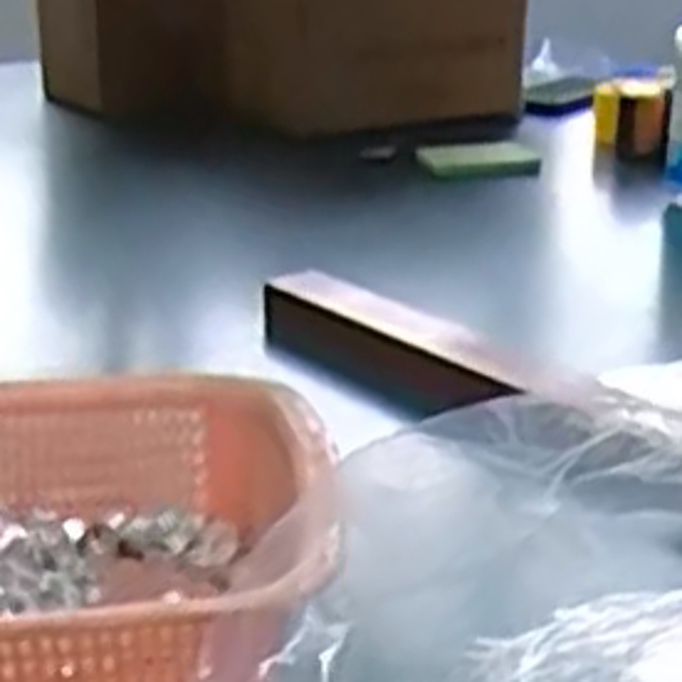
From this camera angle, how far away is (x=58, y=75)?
1.491 m

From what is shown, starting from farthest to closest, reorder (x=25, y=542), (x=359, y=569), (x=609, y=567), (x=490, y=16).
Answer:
(x=490, y=16) > (x=25, y=542) > (x=609, y=567) > (x=359, y=569)

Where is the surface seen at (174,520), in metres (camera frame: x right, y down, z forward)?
(-0.069, 0.074, 0.625)

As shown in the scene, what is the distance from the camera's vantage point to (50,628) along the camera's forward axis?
444 millimetres

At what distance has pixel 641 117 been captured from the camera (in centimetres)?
130.0

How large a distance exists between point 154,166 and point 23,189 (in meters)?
0.132

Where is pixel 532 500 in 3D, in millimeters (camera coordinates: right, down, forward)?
(53, 44, 425)

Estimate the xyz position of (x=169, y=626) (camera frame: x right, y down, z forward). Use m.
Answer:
(-0.052, 0.086, 0.454)

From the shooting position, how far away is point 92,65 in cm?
148.3

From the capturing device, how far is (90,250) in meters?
1.531

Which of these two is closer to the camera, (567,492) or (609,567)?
(567,492)

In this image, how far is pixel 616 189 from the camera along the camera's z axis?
1344 millimetres

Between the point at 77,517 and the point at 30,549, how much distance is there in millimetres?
35

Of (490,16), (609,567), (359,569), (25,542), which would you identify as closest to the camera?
(359,569)

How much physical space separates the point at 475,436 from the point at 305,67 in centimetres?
109.3

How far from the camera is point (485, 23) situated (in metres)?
1.432

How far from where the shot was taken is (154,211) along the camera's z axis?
1487 millimetres

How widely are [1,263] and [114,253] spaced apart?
113 mm

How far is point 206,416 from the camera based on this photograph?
0.635m

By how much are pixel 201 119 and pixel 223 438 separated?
0.893m

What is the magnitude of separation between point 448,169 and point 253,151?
0.233 metres

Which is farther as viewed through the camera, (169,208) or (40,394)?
(169,208)

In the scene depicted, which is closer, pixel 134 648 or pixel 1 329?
pixel 134 648
